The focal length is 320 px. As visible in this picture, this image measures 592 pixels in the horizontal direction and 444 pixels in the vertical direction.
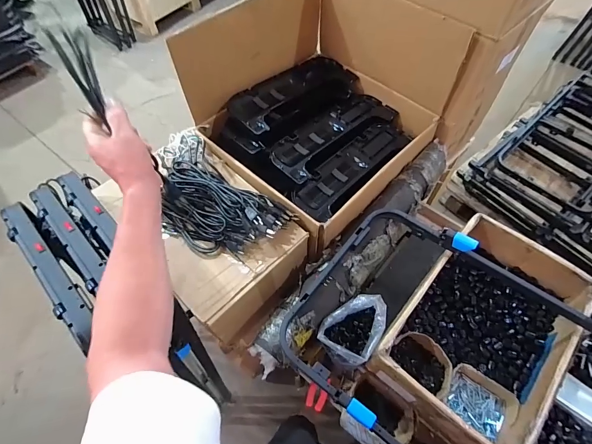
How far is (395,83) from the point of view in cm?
108.3

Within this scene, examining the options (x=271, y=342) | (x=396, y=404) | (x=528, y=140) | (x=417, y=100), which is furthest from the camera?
(x=528, y=140)

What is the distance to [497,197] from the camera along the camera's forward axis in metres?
1.719

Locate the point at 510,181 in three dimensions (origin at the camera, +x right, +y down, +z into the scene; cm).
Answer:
(112.2, -20.4, 165.0)

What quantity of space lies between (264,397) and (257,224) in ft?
3.279

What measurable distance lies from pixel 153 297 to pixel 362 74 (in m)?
1.049

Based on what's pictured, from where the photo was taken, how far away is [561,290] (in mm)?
864

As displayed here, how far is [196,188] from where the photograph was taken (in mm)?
872

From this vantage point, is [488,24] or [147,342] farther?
[488,24]

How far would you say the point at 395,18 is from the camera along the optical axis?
3.123 feet

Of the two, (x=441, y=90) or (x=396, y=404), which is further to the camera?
(x=441, y=90)

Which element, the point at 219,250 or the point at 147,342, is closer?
the point at 147,342

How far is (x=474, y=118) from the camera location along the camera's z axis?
115.9 cm

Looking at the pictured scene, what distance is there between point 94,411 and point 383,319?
63.3 centimetres

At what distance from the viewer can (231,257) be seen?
81.0 centimetres

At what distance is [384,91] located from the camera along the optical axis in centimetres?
112.7

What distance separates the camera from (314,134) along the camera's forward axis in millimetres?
1060

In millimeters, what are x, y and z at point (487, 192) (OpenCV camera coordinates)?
(1062, -155, 1751)

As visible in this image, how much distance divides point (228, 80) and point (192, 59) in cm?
13.9

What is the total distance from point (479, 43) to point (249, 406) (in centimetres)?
156.4

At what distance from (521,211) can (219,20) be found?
1.678 metres

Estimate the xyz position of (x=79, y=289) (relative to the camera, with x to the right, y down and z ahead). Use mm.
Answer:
(-419, 132, 613)

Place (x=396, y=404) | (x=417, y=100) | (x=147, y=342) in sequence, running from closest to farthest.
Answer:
1. (x=147, y=342)
2. (x=396, y=404)
3. (x=417, y=100)
